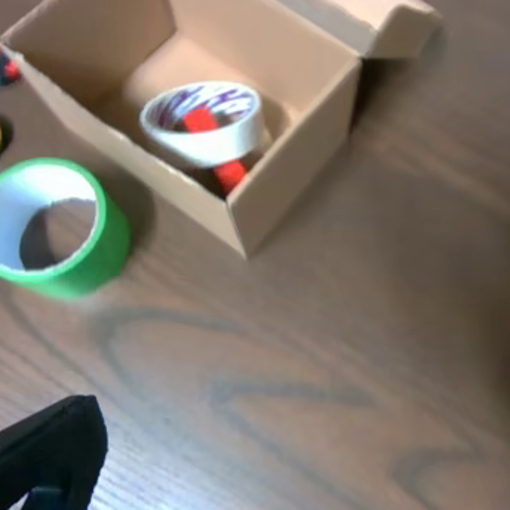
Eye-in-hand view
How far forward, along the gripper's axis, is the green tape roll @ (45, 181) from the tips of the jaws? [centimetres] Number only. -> 26.3
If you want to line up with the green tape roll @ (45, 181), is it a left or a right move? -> left
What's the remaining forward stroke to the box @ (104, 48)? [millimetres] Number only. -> 329
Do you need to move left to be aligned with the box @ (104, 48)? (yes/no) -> yes
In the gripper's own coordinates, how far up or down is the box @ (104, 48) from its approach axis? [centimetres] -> 6.4 up
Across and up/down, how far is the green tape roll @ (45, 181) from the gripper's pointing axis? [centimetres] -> 20.7 to the left, 2.4 down
